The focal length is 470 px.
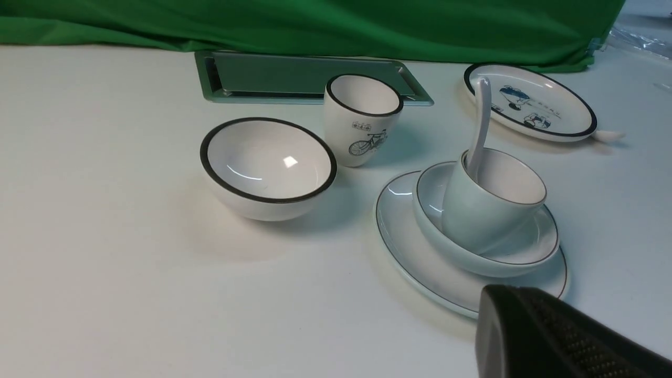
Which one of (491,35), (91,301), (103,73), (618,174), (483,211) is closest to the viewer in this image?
(91,301)

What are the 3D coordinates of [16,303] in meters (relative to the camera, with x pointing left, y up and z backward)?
(0.213, -0.072, -0.316)

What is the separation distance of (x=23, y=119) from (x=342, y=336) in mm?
363

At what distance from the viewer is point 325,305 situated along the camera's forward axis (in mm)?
365

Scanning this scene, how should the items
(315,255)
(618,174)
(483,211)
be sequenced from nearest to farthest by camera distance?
(483,211)
(315,255)
(618,174)

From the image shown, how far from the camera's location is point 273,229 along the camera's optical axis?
0.413 meters

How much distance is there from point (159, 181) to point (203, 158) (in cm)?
7.1

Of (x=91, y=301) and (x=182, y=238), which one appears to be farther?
(x=182, y=238)

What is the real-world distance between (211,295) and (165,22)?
0.392m

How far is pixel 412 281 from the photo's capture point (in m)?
0.376

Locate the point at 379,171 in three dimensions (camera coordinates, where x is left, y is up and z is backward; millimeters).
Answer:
(-44, 25, -506)

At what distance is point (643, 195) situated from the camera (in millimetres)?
582

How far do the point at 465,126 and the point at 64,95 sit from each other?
0.465 metres

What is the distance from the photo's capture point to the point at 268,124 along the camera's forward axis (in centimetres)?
43.6

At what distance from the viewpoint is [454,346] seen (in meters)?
0.362

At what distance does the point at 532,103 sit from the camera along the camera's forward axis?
695 mm

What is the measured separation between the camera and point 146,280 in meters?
0.350

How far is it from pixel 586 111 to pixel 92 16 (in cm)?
65.8

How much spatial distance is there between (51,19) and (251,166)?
0.333 m

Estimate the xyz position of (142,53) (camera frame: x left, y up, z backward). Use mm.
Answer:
(240, 174, -584)

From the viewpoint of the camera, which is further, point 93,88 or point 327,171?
point 93,88

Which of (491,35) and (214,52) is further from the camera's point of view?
(491,35)

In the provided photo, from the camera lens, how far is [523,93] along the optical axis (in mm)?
713
